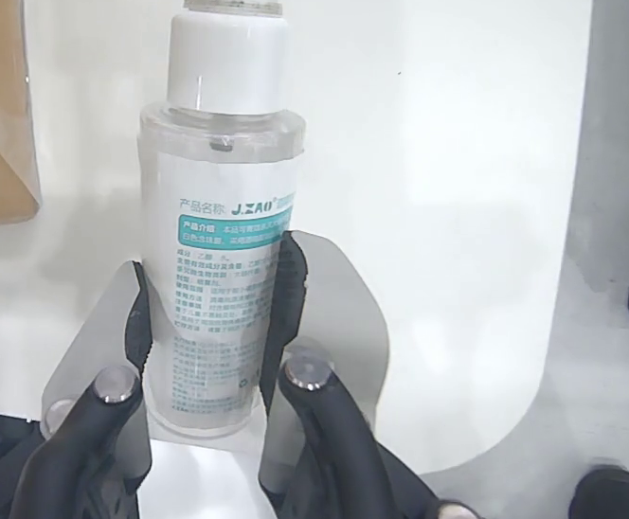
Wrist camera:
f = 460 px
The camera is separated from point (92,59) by 0.173 m.
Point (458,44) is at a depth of 0.167 m.
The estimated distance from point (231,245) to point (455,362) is 0.110 m.
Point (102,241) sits 0.181 m from the camera.
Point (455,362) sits 0.180 m from the camera.
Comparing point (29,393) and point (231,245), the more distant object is point (29,393).
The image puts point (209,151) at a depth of 0.096 m.
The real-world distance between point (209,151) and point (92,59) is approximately 0.119 m.
